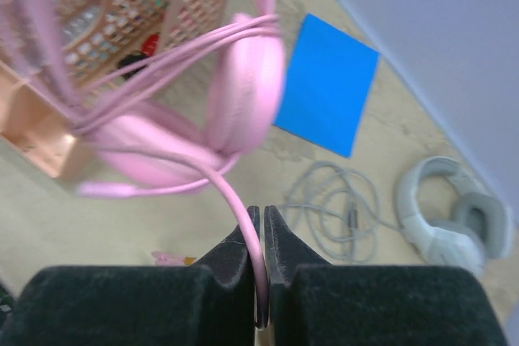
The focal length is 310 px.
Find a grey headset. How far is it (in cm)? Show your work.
Location: (470, 238)
Edges: (402, 177), (494, 258)
Apparent size = √((494 - 402)² + (258 - 177)²) = 123 px
Physical size ≈ 20.0 cm
Depth = focal length · physical size / apparent size = 310 · 20.0 / 123 = 50.4 cm
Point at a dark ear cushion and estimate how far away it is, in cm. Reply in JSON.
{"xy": [478, 210], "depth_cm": 55.5}
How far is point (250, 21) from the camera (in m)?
0.208
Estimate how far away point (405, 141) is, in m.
0.601
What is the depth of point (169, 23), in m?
0.340
